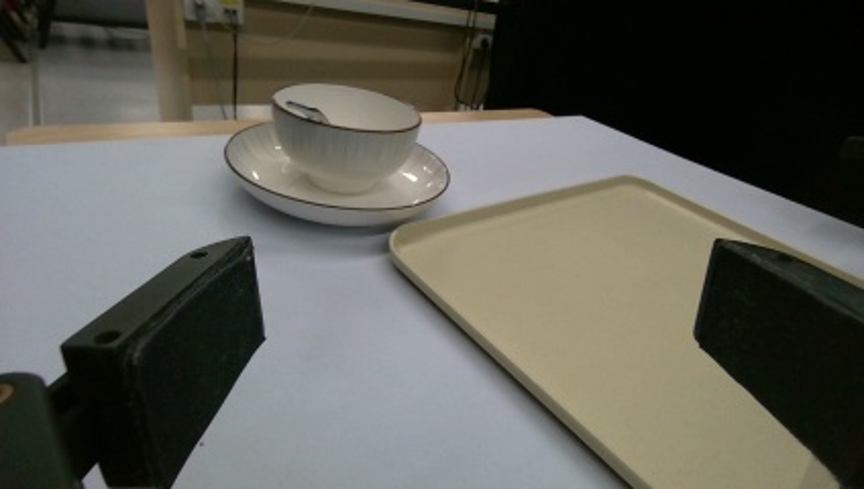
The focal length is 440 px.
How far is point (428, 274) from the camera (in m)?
0.297
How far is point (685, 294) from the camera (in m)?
0.345
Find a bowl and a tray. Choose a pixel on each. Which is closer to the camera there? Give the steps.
Bowl: at (341, 111), depth ~ 39.4 cm
Tray: at (563, 269), depth ~ 33.8 cm
Compare the depths: 33.8 < 39.4
Answer: tray
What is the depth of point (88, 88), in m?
2.286
